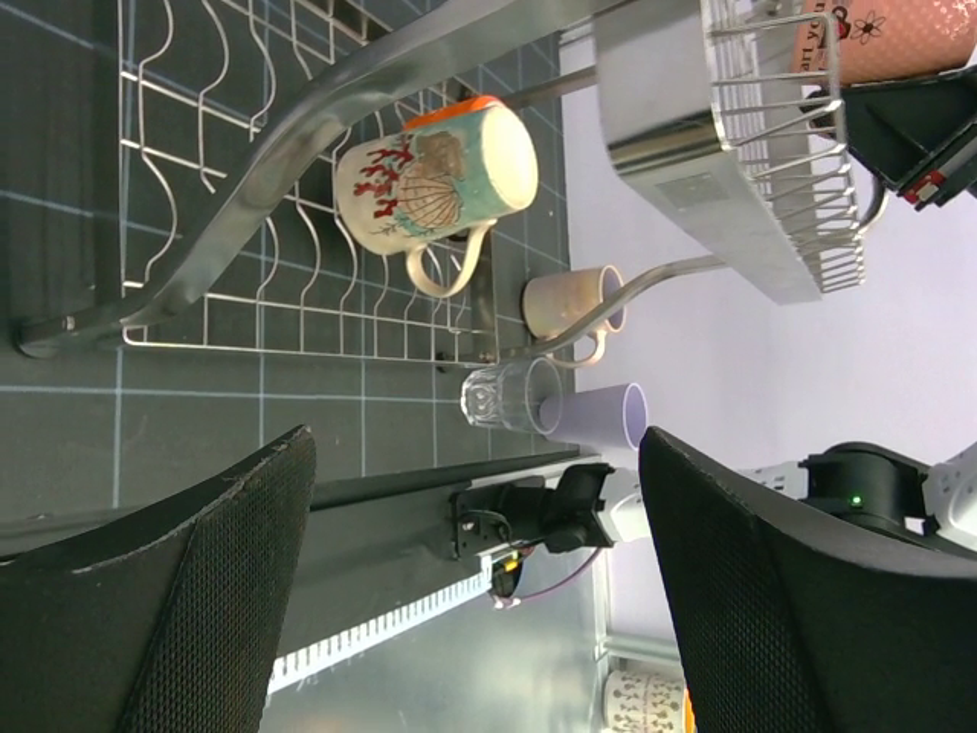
Operator: Compute the distance along the gripper's forward axis from the finger tips to the salmon-pink mug seen at [893, 38].
Robot: 26.7 centimeters
Operator: Compute the distance along the gripper's forward axis from the finger tips to the cup seen at [460, 171].
Robot: 28.9 centimeters
Operator: teleop check: sideways distance from claw to the cup seen at [460, 171]?
Robot: left: 1.5 centimeters
Operator: How far should the hand move laterally to line up with the salmon-pink mug seen at [893, 38]?
Robot: right: 22.9 centimeters
